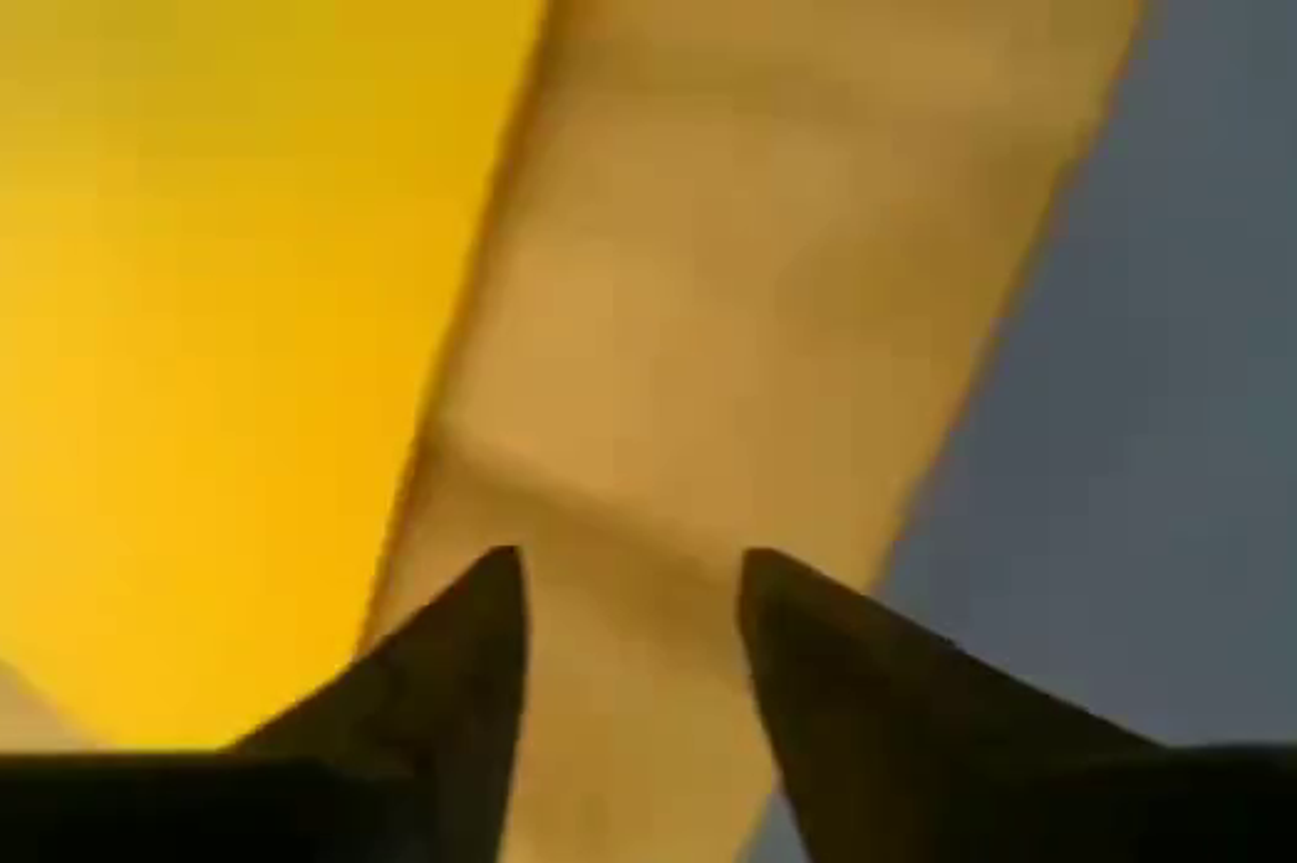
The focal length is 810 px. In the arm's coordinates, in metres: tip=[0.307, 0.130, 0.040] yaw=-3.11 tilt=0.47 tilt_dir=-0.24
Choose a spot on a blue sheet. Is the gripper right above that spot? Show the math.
Blue sheet: at (1218, 373)
Going straight down, the gripper lands at: (740, 495)
Gap right in the picture ≈ 0.070 m
Gap up in the picture ≈ 0.027 m
Picture right, in the arm's axes = (cos(yaw), sin(yaw)) = (cos(-3.11), sin(-3.11)) = (-1.000, -0.032)
Picture up, in the arm's axes = (-sin(yaw), cos(yaw)) = (0.032, -1.000)
Move = gap right × picture right + gap up × picture up = 0.070 × (-1.000, -0.032) + 0.027 × (0.032, -1.000) = (-0.069, -0.029) m
Target = tip + move = (0.307, 0.130) + (-0.069, -0.029) = (0.238, 0.101) m
Distance to move = √((-0.069)² + (-0.029)²) = 0.075 m
Lined up (within 0.02 m)? 0.075 ≥ 0.02, so no
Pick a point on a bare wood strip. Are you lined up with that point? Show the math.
Bare wood strip: at (772, 298)
Going straight down, the gripper lands at: (740, 495)
Gap right in the picture ≈ 0.004 m
Gap up in the picture ≈ 0.036 m
Picture right, in the arm's axes = (cos(yaw), sin(yaw)) = (cos(-3.11), sin(-3.11)) = (-1.000, -0.032)
Picture up, in the arm's axes = (-sin(yaw), cos(yaw)) = (0.032, -1.000)
Move = gap right × picture right + gap up × picture up = 0.004 × (-1.000, -0.032) + 0.036 × (0.032, -1.000) = (-0.003, -0.036) m
Target = tip + move = (0.307, 0.130) + (-0.003, -0.036) = (0.304, 0.094) m
Distance to move = √((-0.003)² + (-0.036)²) = 0.036 m
Lined up (within 0.02 m)? 0.036 ≥ 0.02, so no
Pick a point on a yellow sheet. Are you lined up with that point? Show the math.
Yellow sheet: at (102, 323)
Going straight down, the gripper lands at: (740, 495)
Gap right in the picture ≈ -0.166 m
Gap up in the picture ≈ 0.026 m
Picture right, in the arm's axes = (cos(yaw), sin(yaw)) = (cos(-3.11), sin(-3.11)) = (-1.000, -0.032)
Picture up, in the arm's axes = (-sin(yaw), cos(yaw)) = (0.032, -1.000)
Move = gap right × picture right + gap up × picture up = -0.166 × (-1.000, -0.032) + 0.026 × (0.032, -1.000) = (0.167, -0.021) m
Target = tip + move = (0.307, 0.130) + (0.167, -0.021) = (0.474, 0.109) m
Distance to move = √(0.167² + (-0.021)²) = 0.168 m
Lined up (within 0.02 m)? 0.168 ≥ 0.02, so no
